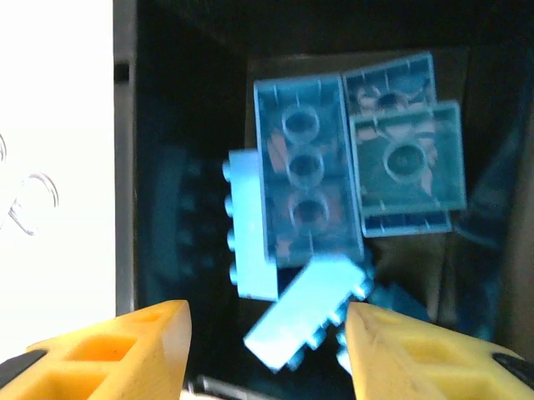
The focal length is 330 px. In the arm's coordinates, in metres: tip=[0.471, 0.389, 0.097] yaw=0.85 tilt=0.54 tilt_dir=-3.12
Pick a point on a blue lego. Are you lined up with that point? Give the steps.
Blue lego: at (309, 182)
Where the gripper would land: (308, 276)
Gap right in the image ≈ 0.000 m
Gap up in the image ≈ 0.038 m
Image right, in the arm's axes = (cos(yaw), sin(yaw)) = (cos(0.85), sin(0.85)) = (0.660, 0.751)
Image up, in the arm's axes = (-sin(yaw), cos(yaw)) = (-0.751, 0.660)
Move = gap right × image right + gap up × image up = 0.000 × (0.660, 0.751) + 0.038 × (-0.751, 0.660) = (-0.029, 0.025) m
New position = tip + move = (0.471, 0.389) + (-0.029, 0.025) = (0.442, 0.414) m
Length of the move = √((-0.029)² + 0.025²) = 0.038 m
Lined up (within 0.02 m)? 0.038 ≥ 0.02, so no
